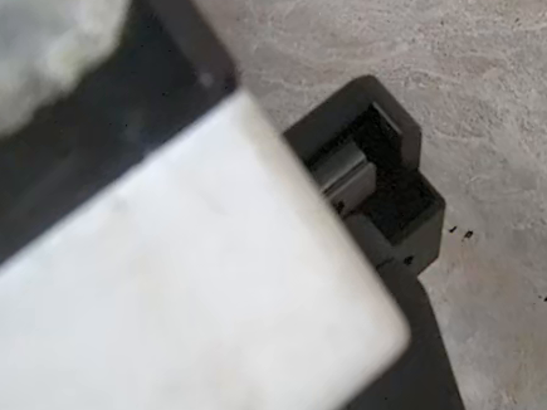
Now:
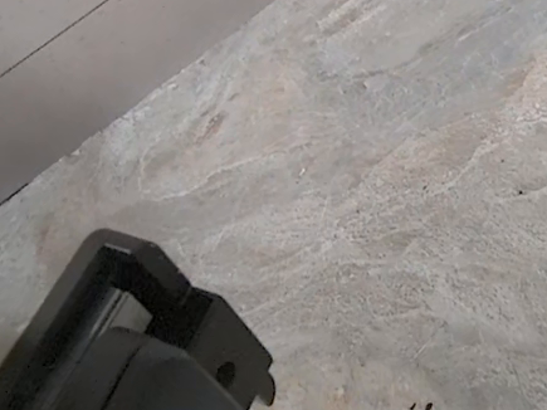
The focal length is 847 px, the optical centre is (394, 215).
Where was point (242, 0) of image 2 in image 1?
out of view
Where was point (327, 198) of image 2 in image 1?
out of view
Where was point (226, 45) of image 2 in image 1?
out of view
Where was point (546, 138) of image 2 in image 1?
out of view
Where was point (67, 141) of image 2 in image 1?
out of view
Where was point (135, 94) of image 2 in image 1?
out of view
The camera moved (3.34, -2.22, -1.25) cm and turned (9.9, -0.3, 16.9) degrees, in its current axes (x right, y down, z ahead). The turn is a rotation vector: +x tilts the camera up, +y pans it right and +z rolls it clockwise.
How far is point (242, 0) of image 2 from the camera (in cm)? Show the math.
Same point in image 1: out of view, so can't triangulate
Estimated depth ≈ 73.9 cm
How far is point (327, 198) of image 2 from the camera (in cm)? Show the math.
Same point in image 1: out of view, so can't triangulate
Estimated depth ≈ 53.5 cm
